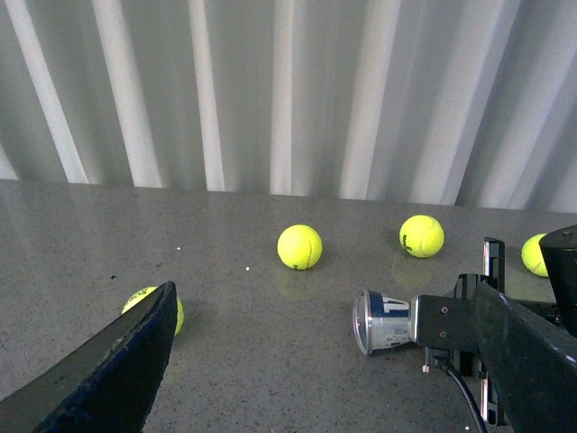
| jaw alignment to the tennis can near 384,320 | Right: 3.7 inches, down: 8.4 inches. |
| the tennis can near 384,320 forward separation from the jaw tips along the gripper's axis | 8.0 inches. |
